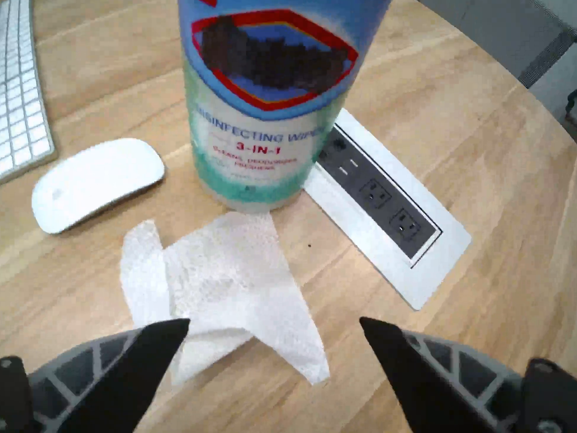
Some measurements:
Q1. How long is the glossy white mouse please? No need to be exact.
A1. approximately 0.11 metres

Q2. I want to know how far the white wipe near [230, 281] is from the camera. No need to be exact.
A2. approximately 0.20 metres

